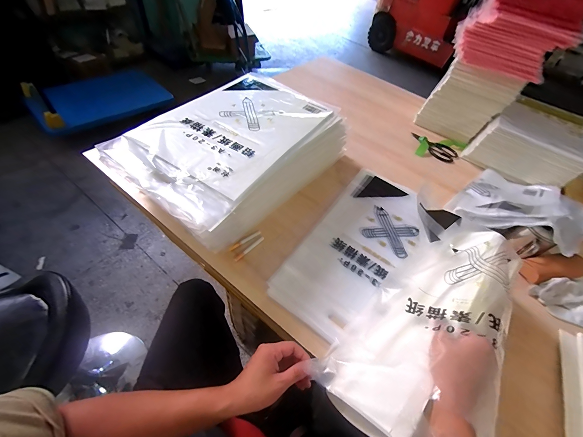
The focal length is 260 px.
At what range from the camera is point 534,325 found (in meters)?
0.538

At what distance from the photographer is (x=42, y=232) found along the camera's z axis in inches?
53.45

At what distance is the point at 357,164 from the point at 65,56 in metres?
2.225

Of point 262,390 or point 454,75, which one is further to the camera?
point 454,75

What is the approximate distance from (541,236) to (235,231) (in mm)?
696

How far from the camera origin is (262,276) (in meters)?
0.544

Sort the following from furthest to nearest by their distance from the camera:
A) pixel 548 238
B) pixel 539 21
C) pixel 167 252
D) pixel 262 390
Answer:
pixel 167 252, pixel 539 21, pixel 548 238, pixel 262 390

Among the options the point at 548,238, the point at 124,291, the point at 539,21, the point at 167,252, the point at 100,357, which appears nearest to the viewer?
the point at 548,238

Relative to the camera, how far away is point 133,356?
1111mm

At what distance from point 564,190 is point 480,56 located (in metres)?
0.477

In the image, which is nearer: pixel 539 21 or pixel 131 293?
pixel 539 21

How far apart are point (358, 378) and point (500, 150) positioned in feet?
2.852

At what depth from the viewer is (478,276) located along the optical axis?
43.2 cm

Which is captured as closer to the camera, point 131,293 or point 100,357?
point 100,357

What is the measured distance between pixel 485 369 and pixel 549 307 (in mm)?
436

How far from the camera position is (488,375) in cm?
30.5

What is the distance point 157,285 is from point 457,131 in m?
1.460

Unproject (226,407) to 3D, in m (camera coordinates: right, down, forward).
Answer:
(-0.090, 0.262, 0.356)

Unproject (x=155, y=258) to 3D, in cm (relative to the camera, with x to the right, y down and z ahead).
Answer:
(-70.7, 20.8, 133.5)

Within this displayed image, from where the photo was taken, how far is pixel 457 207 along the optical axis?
702mm

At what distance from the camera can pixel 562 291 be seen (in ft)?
1.890

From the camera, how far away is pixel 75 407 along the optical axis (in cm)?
33.5

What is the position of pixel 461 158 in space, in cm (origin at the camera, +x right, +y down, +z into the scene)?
(58.7, -20.8, 89.0)
